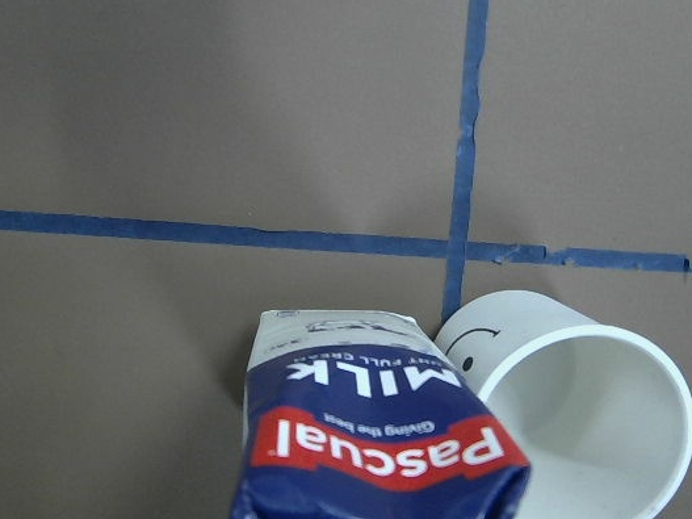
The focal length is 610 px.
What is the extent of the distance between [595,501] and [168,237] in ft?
0.74

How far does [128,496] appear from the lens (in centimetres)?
31.8

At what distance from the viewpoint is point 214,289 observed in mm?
304

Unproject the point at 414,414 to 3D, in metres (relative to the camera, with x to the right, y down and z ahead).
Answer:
(0.019, 0.044, 0.174)

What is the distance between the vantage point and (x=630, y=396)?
272 mm

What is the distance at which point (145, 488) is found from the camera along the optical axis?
0.32 metres

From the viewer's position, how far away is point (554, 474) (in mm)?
283

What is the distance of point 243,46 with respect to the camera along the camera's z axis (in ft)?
0.94

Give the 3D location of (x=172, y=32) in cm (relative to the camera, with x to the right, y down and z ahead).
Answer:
(-8.1, -10.7, 28.2)

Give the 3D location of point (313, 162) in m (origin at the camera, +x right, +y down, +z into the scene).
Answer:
(-0.016, -0.048, 0.299)

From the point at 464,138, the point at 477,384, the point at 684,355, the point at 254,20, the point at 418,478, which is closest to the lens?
the point at 418,478

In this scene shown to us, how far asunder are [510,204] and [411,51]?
9.1 cm

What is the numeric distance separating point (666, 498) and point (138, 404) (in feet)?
0.79

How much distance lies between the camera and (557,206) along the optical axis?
316 millimetres

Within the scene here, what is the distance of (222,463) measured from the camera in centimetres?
32.0

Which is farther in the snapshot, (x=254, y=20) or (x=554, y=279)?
(x=554, y=279)

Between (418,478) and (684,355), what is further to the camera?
(684,355)

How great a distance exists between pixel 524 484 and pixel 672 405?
0.13 meters

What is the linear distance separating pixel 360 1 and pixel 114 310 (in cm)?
19.2

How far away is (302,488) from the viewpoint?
14.3cm

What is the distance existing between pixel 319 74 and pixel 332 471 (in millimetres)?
200

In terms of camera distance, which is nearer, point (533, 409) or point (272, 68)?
point (272, 68)

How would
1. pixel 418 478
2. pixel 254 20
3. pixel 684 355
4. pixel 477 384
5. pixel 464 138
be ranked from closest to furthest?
pixel 418 478
pixel 477 384
pixel 254 20
pixel 464 138
pixel 684 355
